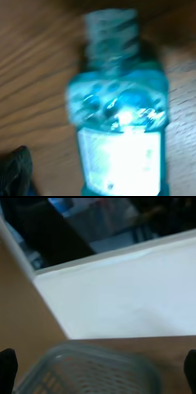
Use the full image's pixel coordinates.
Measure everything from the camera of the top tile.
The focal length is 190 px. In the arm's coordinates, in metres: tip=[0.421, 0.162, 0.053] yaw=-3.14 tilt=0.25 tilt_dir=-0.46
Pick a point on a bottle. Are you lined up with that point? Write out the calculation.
Bottle: at (117, 112)
Going straight down, the gripper lands at: (123, 137)
Gap right in the image ≈ -0.003 m
Gap up in the image ≈ 0.017 m
Image right, in the arm's axes = (cos(yaw), sin(yaw)) = (cos(-3.14), sin(-3.14)) = (-1.000, -0.002)
Image up, in the arm's axes = (-sin(yaw), cos(yaw)) = (0.002, -1.000)
Move = gap right · image right + gap up · image up = -0.003 · (-1.000, -0.002) + 0.017 · (0.002, -1.000) = (0.003, -0.017) m
Goal = tip + move = (0.421, 0.162) + (0.003, -0.017) = (0.424, 0.145) m
Length of the move = √(0.003² + (-0.017)²) = 0.017 m
Lined up (within 0.02 m)? 0.017 < 0.02, so yes
